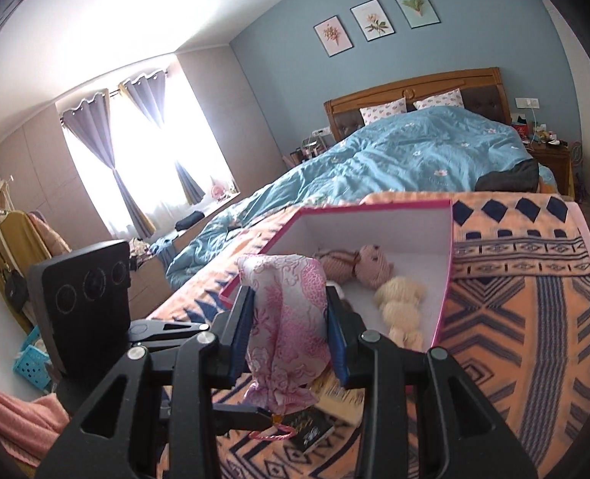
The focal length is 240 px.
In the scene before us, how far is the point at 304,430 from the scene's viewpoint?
0.637ft

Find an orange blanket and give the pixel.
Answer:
[525,299]

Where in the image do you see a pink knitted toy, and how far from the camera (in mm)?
(372,267), 327 mm

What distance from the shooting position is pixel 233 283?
347 mm

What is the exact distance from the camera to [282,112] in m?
2.50

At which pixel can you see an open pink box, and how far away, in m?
(372, 206), 0.360 m

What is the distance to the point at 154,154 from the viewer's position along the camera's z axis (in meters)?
2.04

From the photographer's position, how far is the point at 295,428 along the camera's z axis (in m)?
0.20

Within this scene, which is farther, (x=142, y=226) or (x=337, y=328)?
(x=142, y=226)

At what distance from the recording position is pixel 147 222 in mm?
2060

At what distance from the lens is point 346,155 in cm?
147.3

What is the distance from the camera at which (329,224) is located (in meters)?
0.44

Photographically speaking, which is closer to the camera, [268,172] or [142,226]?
[142,226]

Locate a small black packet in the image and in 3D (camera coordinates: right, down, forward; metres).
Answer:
(311, 433), at (0.020, 0.209, 0.189)

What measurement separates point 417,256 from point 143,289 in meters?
2.20

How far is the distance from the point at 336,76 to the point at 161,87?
1.95 metres

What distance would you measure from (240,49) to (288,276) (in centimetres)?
324.8

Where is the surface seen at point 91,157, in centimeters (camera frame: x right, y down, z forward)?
(-197.6, -80.0, 154.7)

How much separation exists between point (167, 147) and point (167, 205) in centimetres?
63.0

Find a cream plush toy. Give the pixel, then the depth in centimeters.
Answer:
(400, 299), 27.9 centimeters

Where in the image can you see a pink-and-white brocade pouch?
[288,319]

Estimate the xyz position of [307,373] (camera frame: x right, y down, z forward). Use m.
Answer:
(0.007, 0.069, 0.107)

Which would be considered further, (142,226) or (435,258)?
(142,226)
